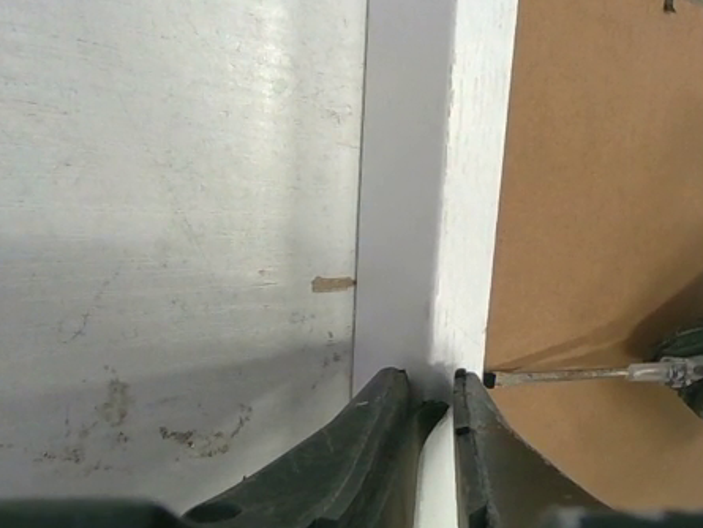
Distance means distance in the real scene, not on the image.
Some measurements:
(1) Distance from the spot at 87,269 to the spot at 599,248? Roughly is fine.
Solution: around 14 cm
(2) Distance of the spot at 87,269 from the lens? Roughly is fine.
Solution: around 12 cm
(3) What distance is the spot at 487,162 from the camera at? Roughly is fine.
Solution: around 14 cm
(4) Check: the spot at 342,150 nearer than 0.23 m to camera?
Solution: yep
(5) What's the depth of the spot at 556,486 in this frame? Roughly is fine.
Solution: around 8 cm
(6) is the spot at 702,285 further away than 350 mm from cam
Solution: nope
